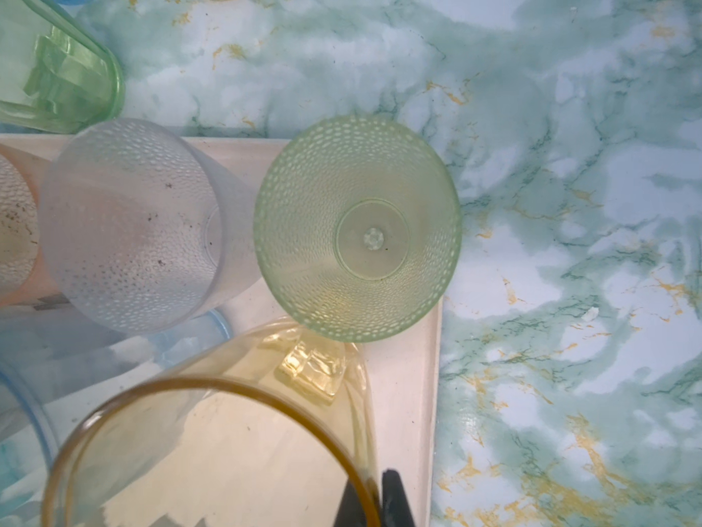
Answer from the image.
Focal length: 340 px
Operator: What would you say the width of the short green tumbler at 358,216 is (centimeters)? A rough figure will do. Digits only.
Robot: 8
Operator: Give an estimate of the distance between the tray at 402,358 and the short green tumbler at 358,216. Answer in centimeters. A rough figure will do. Digits only.
Robot: 13
